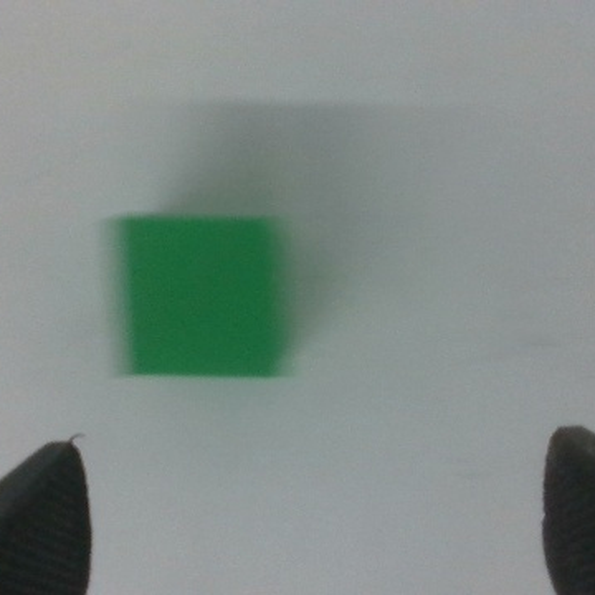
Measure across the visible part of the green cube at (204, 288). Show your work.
Actual size ≈ 4.9 cm
Edge pixels: (204, 215), (204, 376)
Size in the image = 376 - 215 = 161 px
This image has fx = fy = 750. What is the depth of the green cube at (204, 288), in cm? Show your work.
Depth = focal length * actual size / size in the image = 750 * 4.9 / 161 = 22.8 cm
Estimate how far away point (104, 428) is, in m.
0.281
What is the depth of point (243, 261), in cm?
22.6
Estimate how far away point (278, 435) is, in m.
0.280
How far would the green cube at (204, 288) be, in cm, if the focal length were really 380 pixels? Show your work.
Depth = focal length * actual size / size in the image = 380 * 4.9 / 161 = 11.6 cm
